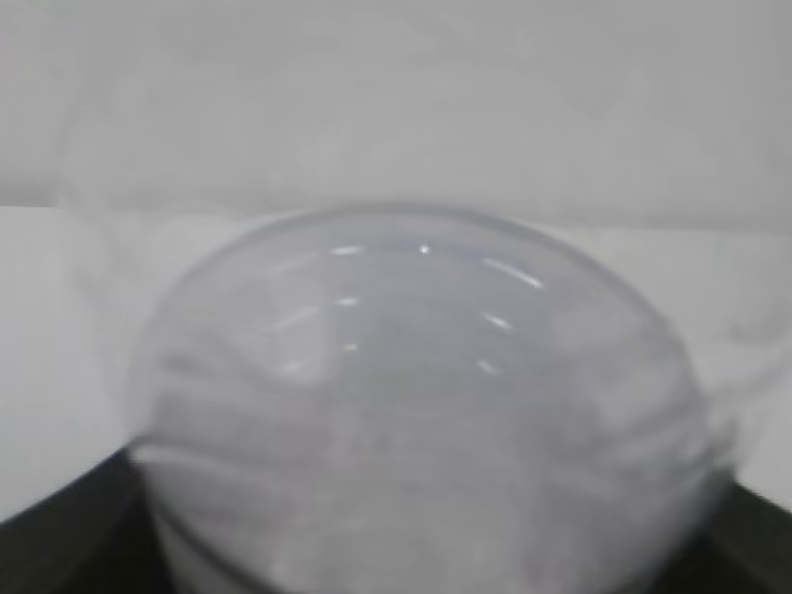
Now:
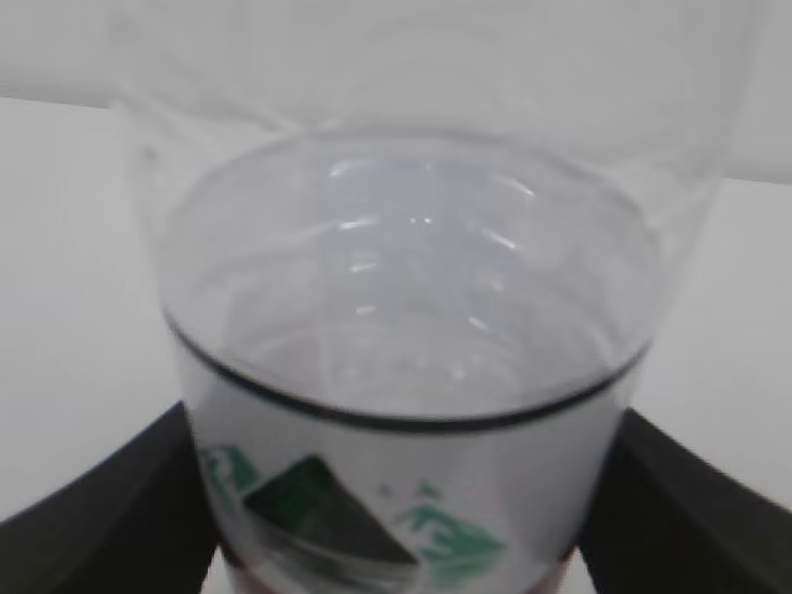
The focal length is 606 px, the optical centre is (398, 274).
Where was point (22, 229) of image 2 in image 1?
out of view
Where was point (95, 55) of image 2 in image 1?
out of view
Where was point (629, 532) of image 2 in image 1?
on the gripper
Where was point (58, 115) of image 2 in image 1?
out of view
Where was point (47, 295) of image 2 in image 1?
out of view
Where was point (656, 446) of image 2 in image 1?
on the gripper
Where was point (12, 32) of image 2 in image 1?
out of view
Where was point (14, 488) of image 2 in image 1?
out of view
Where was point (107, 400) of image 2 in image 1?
out of view
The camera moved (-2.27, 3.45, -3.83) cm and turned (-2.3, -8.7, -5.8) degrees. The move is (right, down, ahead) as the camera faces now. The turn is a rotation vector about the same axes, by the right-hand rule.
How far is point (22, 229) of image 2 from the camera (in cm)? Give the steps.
Match in image 1: out of view, so can't triangulate
Depth ≈ 30.1 cm
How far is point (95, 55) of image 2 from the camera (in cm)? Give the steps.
Match in image 1: out of view, so can't triangulate
Depth ≈ 41.9 cm
